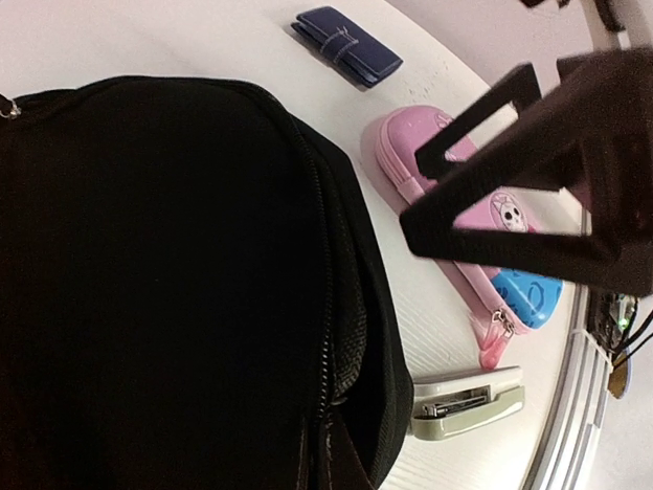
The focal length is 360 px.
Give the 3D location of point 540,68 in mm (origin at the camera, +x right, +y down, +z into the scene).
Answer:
(300, -242, 393)

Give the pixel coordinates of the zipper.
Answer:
[324, 337]

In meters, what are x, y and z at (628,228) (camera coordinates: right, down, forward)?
(0.082, -0.004, 0.073)

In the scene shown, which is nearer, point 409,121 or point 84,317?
point 84,317

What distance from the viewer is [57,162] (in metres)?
0.16

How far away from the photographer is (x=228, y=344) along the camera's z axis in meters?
0.15

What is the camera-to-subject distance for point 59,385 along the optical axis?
121 millimetres

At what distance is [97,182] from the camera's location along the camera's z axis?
0.521ft

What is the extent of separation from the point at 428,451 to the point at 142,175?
25.6 cm

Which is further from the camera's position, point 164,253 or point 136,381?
point 164,253

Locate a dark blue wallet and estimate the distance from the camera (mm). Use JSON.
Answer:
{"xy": [347, 44], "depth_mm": 300}

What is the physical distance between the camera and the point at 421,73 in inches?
14.58

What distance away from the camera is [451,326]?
0.26m

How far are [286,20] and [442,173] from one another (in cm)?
26.6

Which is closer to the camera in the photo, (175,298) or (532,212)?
(175,298)

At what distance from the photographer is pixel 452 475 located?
0.22m

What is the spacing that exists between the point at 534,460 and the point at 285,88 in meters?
0.41

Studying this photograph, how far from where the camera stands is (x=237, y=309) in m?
0.15

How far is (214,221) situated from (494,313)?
0.716ft
